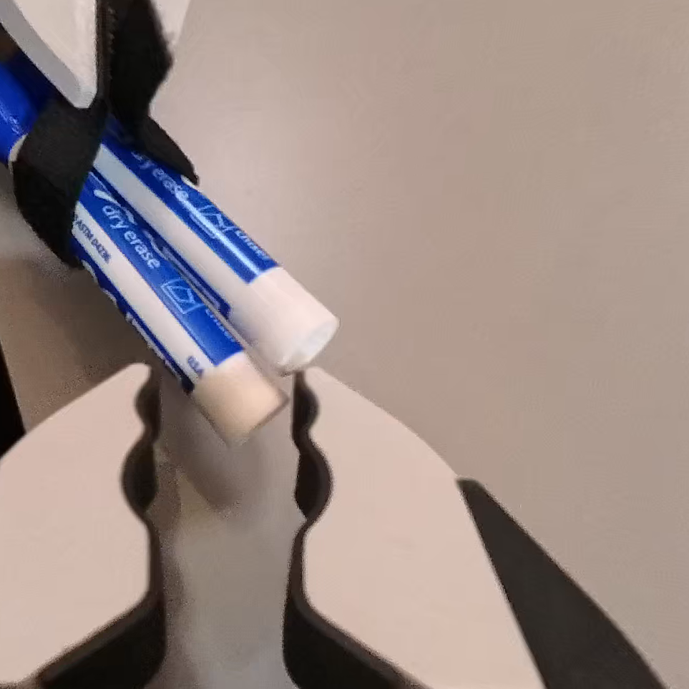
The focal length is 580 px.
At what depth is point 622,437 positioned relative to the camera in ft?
0.702

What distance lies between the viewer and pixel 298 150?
0.808 ft

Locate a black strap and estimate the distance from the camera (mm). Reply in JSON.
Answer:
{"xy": [62, 165], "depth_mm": 124}

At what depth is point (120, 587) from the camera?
0.067 m

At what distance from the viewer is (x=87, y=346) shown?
0.616 feet

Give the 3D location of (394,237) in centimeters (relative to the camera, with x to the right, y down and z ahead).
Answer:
(1.6, -3.9, 23.5)

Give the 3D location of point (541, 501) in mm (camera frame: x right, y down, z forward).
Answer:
(60, 52, 197)

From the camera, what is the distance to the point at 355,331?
0.212 m

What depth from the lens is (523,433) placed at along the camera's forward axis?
207mm

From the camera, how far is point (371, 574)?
0.253ft

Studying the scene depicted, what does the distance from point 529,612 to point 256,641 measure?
0.355ft

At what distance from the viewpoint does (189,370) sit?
128 mm
